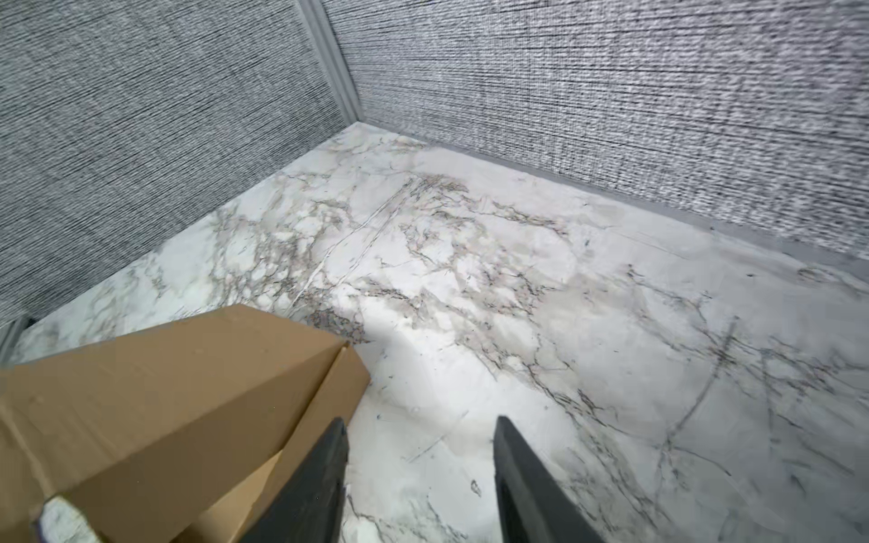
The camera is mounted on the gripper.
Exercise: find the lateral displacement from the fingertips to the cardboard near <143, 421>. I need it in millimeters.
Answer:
Left 129mm
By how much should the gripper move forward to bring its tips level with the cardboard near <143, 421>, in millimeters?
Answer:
About 31mm
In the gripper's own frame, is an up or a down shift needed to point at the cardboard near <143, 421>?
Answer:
Down
